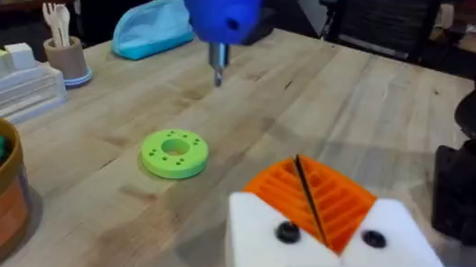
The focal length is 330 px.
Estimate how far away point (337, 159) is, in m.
0.48
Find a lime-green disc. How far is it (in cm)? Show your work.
Pixel: (174, 149)
Endpoints: (140, 154), (208, 154)
Apparent span = 208 - 140 = 68 px
Physical span: about 8.7 cm
Distance = focal length * physical span / apparent span = 330 * 8.7 / 68 = 42.2 cm
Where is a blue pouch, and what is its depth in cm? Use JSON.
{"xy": [153, 28], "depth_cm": 70.5}
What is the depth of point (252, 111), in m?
0.57
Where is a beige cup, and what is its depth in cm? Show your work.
Pixel: (66, 59)
Endpoints: (49, 62), (82, 53)
Apparent span = sqrt((82 - 49)^2 + (62 - 53)^2) = 34 px
Physical span: about 5.5 cm
Distance = focal length * physical span / apparent span = 330 * 5.5 / 34 = 53.4 cm
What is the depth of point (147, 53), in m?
0.70
